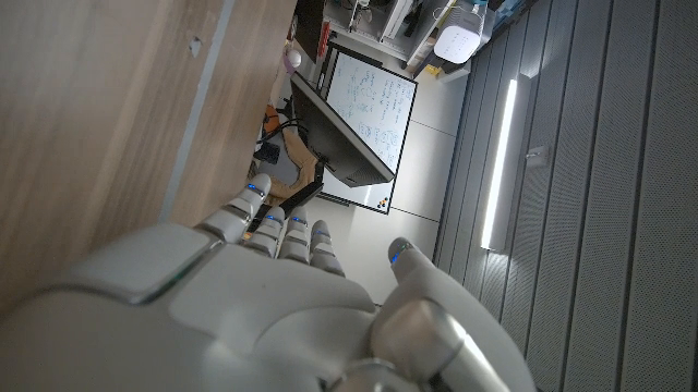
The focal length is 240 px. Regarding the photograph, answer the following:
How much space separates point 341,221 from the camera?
2055 millimetres

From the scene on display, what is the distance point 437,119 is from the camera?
2.20 m

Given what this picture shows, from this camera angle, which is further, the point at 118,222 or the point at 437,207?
the point at 437,207

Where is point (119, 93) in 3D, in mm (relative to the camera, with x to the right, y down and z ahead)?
(-142, -64, 153)

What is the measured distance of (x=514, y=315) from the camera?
1.54 m

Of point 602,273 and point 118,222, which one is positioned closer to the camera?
point 118,222

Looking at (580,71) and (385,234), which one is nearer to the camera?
(580,71)

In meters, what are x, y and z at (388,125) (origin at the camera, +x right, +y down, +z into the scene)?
(0.273, -0.431, 1.480)

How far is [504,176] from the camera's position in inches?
66.13

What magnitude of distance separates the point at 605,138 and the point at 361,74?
50.66 inches

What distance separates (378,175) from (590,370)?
1449 mm

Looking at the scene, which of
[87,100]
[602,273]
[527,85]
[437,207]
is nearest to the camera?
[87,100]

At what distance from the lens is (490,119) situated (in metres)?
1.93

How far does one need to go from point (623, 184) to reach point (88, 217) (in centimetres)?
175.2

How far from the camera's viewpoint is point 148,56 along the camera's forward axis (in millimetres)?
174

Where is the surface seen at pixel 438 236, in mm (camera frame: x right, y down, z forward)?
(897, 308, 2287)

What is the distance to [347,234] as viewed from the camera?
6.809 ft

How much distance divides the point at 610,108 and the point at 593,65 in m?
0.26

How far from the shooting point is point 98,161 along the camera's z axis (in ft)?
0.48

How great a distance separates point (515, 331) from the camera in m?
1.52

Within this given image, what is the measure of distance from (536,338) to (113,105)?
193.2 cm

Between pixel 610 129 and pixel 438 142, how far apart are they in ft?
3.72

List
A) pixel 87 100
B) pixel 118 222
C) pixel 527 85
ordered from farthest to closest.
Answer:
pixel 527 85 > pixel 118 222 > pixel 87 100
